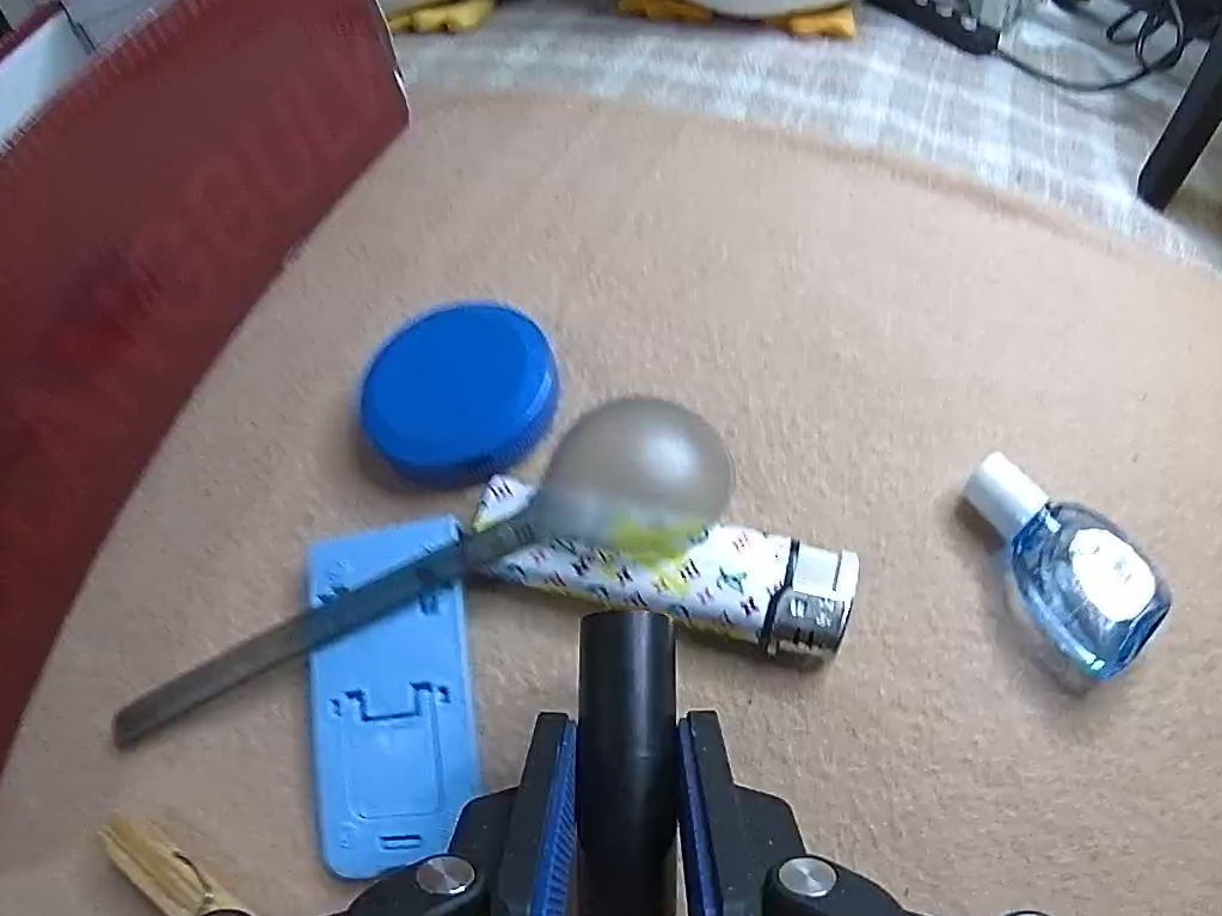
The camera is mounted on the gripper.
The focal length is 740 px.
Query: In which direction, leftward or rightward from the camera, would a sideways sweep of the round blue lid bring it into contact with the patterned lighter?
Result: rightward
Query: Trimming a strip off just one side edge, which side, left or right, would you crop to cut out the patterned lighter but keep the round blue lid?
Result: right
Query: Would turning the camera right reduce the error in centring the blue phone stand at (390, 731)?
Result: no
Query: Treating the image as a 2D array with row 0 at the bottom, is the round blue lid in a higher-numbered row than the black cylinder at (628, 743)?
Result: yes
